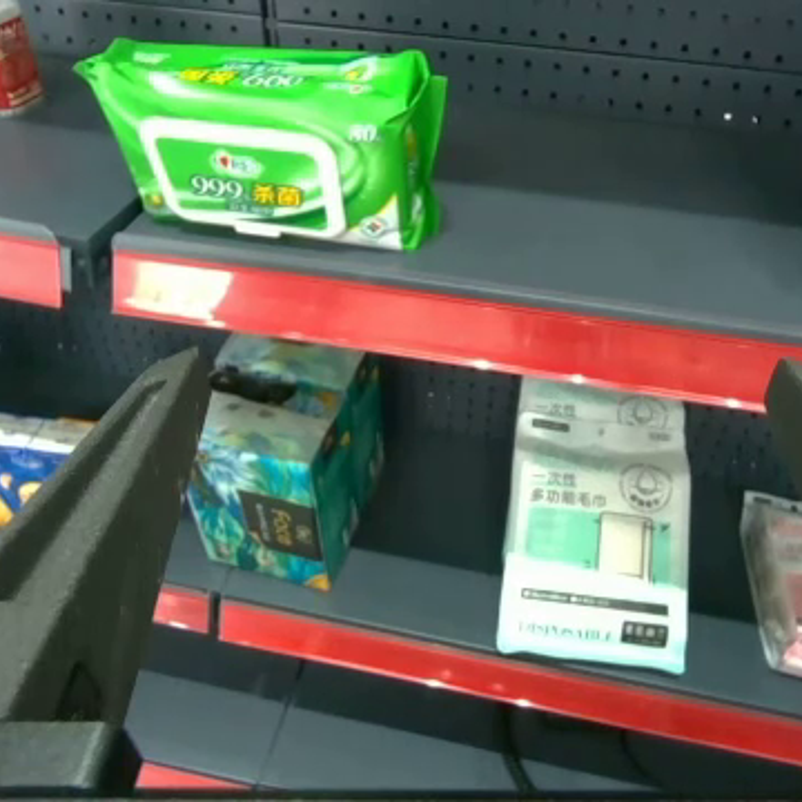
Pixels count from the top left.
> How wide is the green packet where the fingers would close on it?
3.9 inches
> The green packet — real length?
7.0 inches
